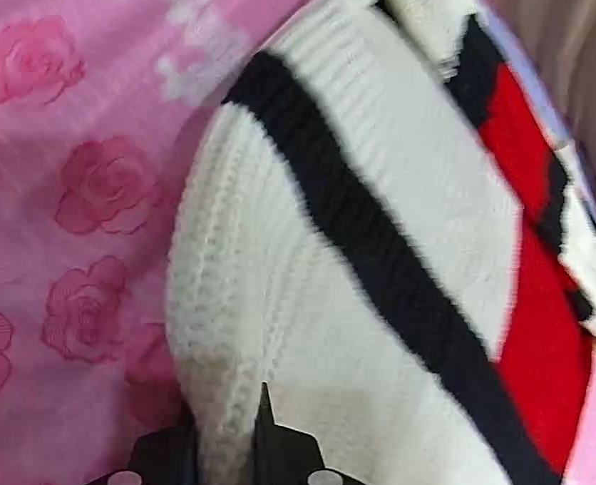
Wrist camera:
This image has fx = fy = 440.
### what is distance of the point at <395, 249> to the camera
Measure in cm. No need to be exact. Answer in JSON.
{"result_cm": 20}

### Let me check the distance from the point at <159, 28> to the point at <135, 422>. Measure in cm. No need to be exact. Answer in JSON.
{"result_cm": 16}

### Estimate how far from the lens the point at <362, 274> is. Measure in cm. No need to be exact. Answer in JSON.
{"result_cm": 18}

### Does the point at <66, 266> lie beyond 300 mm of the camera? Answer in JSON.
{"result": false}

